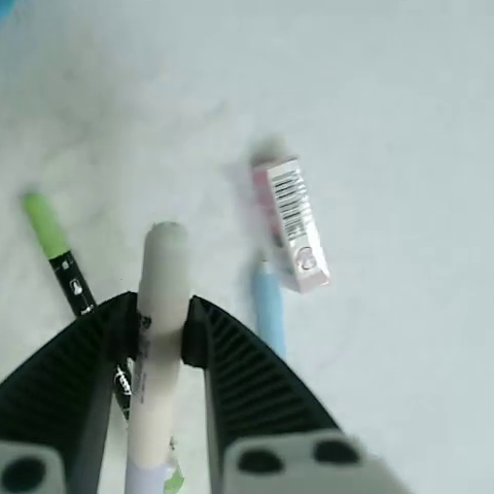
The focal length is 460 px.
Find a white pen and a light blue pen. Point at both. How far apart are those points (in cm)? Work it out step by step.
White pen: at (163, 273), depth ≈ 12.4 cm
Light blue pen: at (270, 310), depth ≈ 20.8 cm
Gap in the image plane ≈ 5.0 cm
Depth gap = 20.8 - 12.4 = 8.4 cm
Distance = √(gap in the image plane² + depth gap²) = √(5.0² + 8.4²) = 9.8 cm
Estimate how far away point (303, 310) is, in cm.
21.7
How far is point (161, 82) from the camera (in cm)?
19.1
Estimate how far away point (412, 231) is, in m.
0.225
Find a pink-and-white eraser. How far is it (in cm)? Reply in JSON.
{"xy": [293, 220], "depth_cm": 20.0}
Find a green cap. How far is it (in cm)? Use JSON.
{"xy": [54, 247], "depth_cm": 18.6}
